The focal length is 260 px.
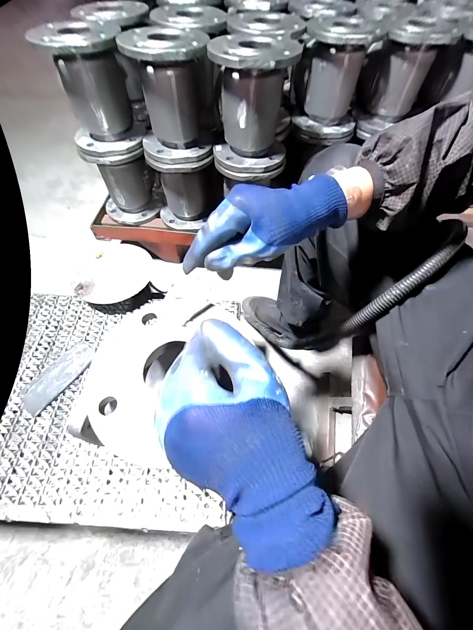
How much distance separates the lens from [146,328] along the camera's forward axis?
0.532 metres

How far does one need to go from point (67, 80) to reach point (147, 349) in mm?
602

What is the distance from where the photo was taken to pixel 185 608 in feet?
0.628

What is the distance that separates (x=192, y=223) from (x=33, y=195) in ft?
2.324

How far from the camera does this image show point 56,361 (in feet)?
1.590

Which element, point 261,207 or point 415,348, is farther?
point 415,348

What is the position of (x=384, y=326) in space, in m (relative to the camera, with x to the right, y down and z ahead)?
(0.206, 0.016, 0.358)

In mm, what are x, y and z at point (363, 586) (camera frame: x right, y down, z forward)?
(58, 124, 117)

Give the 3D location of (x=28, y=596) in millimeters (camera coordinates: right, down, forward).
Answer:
(-370, 500, 457)

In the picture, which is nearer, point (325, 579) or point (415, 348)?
point (325, 579)

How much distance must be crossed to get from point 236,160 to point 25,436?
2.284ft

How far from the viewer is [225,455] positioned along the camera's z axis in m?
0.148

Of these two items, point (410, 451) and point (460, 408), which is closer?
point (460, 408)

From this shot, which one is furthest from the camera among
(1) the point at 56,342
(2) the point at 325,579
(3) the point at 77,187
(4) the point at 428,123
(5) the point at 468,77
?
(3) the point at 77,187

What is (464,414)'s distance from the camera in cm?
24.1

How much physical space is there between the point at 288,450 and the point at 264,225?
0.190 m

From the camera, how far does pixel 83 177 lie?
3.731 ft

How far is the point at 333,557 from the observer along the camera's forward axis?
126 millimetres

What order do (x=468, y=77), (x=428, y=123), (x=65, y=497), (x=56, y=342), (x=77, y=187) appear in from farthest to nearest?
(x=77, y=187) > (x=468, y=77) > (x=56, y=342) > (x=65, y=497) > (x=428, y=123)

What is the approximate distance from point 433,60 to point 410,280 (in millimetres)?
699

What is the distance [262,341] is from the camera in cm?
73.3

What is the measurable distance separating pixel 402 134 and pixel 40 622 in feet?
2.867

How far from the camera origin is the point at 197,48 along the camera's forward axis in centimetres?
49.1
